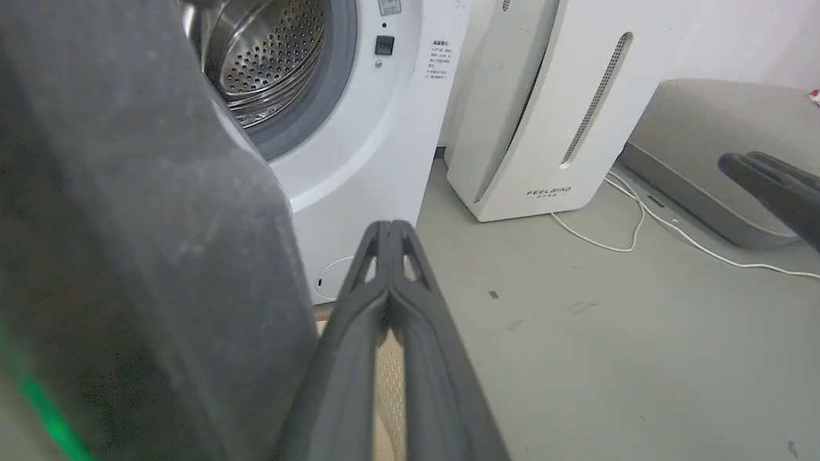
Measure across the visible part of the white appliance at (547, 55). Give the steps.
Real span ~ 39.1 cm
Opposite edges: (488, 29), (648, 101)
Apparent span = sqrt((648 - 488)**2 + (101 - 29)**2) = 175 px
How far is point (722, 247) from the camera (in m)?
1.106
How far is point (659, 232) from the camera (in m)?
1.112
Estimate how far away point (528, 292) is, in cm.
84.3
